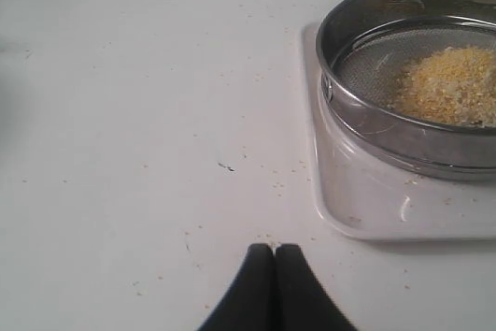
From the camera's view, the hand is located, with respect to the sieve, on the left.
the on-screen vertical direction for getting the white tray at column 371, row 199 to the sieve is up
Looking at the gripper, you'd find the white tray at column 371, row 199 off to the right in this shot.
